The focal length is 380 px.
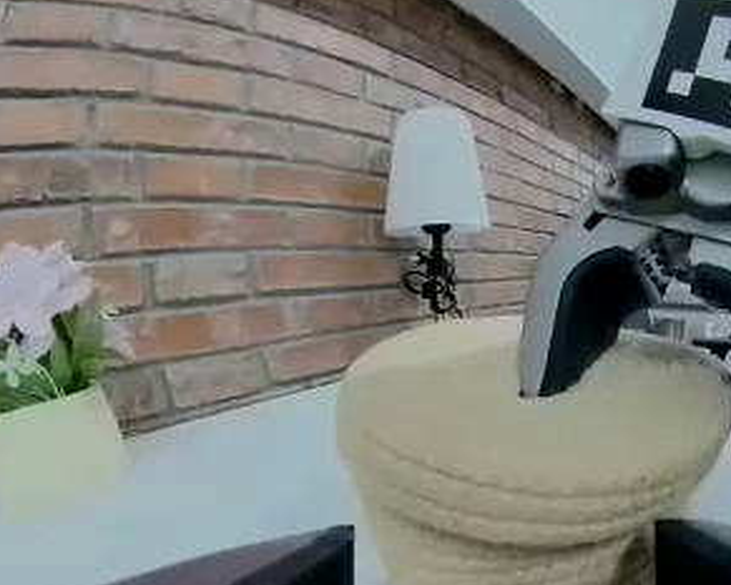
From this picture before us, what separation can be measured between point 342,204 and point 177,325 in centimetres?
27.9

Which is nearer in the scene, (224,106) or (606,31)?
(224,106)

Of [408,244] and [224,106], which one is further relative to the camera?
[408,244]

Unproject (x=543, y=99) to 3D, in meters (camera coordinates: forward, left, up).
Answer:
(0.911, -0.446, 0.547)

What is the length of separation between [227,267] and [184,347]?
107 mm

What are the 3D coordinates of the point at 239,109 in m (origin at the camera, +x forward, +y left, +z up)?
(0.496, 0.170, 0.234)

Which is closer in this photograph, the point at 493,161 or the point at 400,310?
the point at 400,310

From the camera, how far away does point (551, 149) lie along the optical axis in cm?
93.8

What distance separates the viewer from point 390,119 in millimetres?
633

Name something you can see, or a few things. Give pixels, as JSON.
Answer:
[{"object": "woven box", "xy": [521, 566]}]

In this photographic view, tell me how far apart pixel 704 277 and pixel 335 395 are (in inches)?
17.75

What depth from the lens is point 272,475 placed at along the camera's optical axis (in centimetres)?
30.1

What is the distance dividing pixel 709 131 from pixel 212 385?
1.692ft

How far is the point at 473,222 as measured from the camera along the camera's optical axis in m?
0.524

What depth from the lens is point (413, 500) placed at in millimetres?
93

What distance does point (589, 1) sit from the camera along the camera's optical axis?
81.0cm

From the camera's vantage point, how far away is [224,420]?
445 millimetres

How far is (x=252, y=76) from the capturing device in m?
0.503
